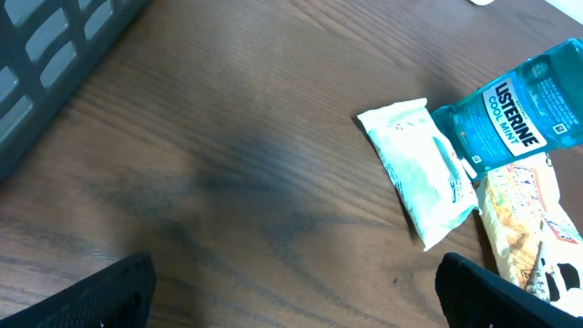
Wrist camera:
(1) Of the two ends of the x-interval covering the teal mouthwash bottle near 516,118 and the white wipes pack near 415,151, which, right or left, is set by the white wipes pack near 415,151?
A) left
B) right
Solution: A
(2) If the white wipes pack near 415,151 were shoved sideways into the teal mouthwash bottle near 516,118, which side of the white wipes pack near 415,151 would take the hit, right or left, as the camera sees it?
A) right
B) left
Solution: A
